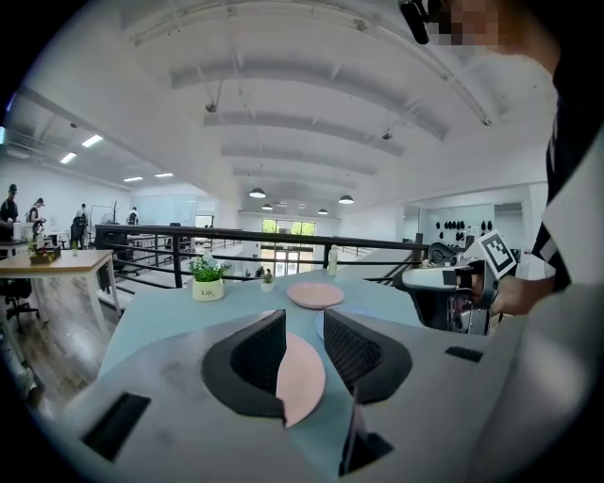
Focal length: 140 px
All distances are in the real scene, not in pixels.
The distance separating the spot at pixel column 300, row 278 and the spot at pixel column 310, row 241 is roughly 0.4 m.
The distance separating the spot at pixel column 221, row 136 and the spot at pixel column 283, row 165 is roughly 2.3 m.
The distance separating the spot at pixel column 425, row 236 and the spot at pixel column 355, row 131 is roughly 4.4 m.
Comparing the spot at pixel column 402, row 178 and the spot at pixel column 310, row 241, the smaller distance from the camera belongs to the spot at pixel column 310, row 241.
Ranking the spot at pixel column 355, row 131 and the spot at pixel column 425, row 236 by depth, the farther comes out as the spot at pixel column 425, row 236.
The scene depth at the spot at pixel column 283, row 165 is 4.8 m.
